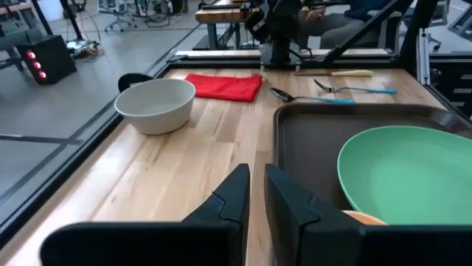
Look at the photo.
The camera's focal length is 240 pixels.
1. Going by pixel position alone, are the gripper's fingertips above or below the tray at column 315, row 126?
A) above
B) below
B
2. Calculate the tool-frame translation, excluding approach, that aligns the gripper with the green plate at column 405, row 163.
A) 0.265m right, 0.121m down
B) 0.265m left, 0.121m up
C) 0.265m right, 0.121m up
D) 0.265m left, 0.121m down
A
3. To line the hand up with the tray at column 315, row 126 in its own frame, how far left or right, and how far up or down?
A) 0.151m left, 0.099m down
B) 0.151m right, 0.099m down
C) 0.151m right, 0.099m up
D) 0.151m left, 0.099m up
B
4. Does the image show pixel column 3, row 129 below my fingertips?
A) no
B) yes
A
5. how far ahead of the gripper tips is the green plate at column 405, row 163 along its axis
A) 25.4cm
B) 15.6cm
A
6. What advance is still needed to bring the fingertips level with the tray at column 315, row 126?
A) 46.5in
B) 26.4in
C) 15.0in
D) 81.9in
C
